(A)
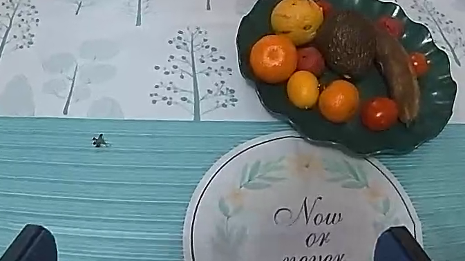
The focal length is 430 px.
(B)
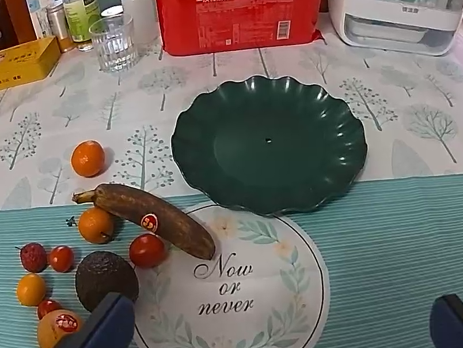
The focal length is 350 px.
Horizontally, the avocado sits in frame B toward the left.
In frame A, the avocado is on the right.
